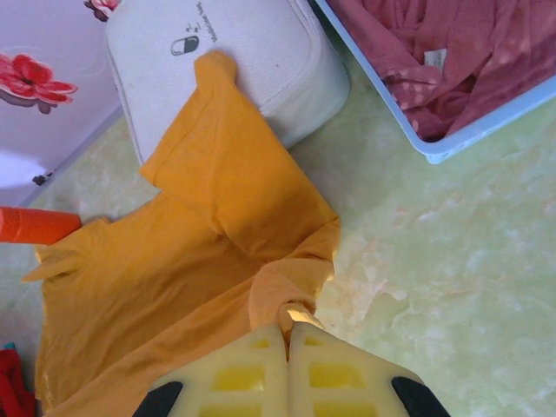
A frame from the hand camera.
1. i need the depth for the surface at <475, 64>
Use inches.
11.2 in
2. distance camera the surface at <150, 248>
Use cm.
45.1 cm
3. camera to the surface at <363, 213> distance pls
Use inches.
13.4 in
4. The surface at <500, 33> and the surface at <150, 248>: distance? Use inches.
17.3 in
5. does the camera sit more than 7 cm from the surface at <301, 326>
yes
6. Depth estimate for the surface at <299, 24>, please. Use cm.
29.2 cm
